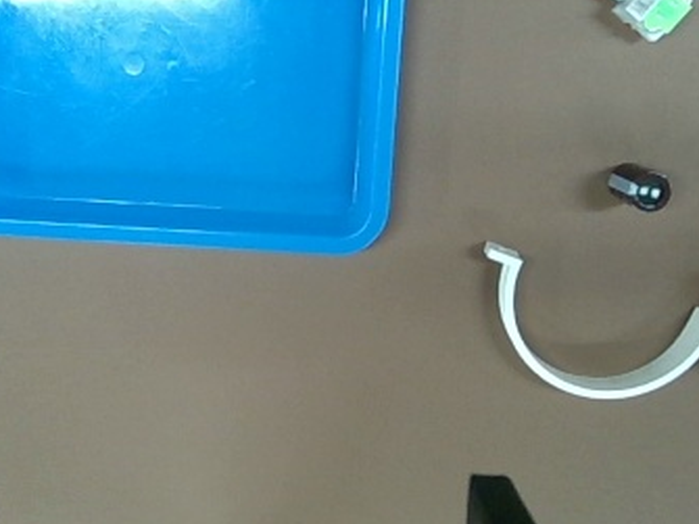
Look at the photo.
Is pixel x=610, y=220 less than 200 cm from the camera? Yes
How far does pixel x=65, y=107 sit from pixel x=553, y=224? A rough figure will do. 38 cm
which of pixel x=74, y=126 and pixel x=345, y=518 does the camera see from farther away Pixel x=345, y=518
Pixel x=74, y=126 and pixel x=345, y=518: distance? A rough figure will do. 39 cm
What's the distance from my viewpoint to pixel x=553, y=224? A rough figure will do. 63 cm
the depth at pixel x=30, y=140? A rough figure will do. 60 cm
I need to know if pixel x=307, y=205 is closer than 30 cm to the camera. No
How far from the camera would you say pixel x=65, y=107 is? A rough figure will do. 60 cm
